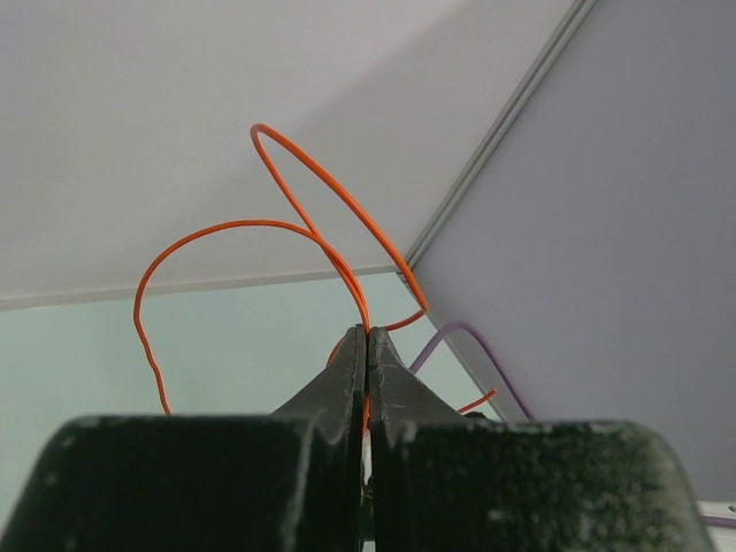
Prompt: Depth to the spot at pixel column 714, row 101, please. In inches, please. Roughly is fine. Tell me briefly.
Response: Looking through the camera, the spot at pixel column 714, row 101 is about 27 inches away.

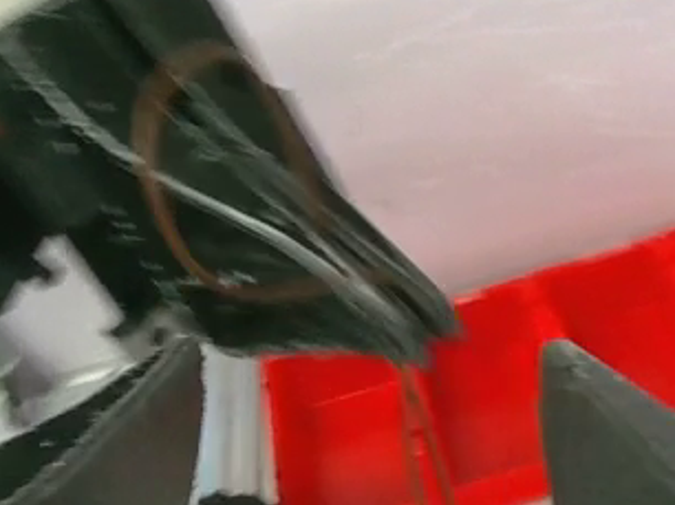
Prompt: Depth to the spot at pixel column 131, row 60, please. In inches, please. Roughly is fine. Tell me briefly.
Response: Looking through the camera, the spot at pixel column 131, row 60 is about 8 inches away.

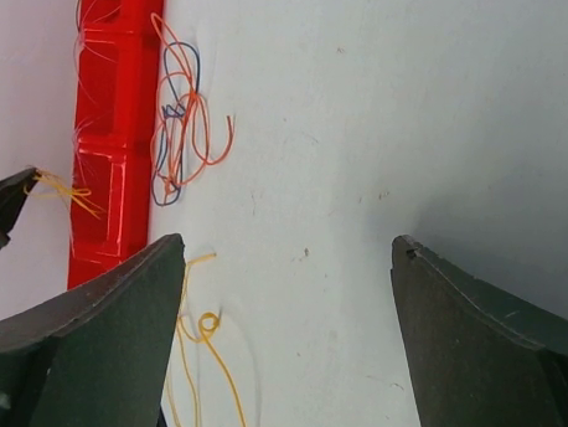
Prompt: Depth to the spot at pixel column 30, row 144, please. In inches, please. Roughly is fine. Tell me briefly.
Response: Looking through the camera, the spot at pixel column 30, row 144 is about 28 inches away.

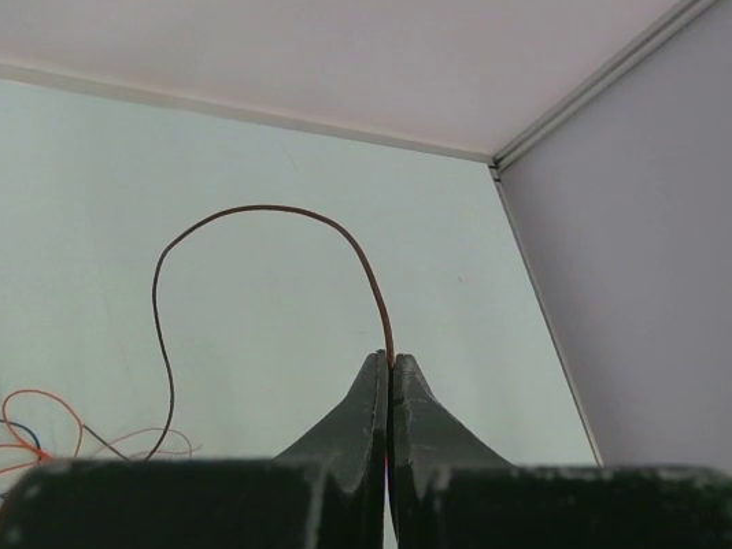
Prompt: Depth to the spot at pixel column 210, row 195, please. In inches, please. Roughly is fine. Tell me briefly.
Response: Looking through the camera, the spot at pixel column 210, row 195 is about 26 inches away.

